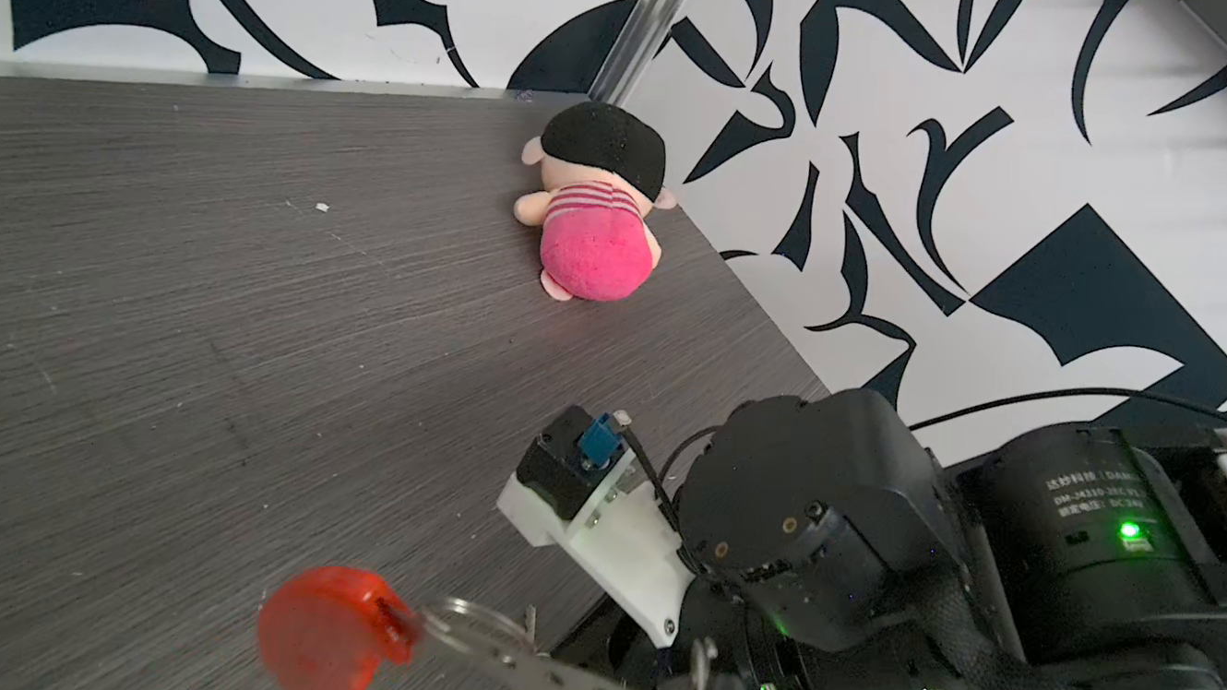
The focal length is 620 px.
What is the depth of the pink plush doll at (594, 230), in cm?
53.2
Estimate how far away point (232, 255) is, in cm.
36.2
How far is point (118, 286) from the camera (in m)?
0.316
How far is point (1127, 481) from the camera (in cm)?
18.5
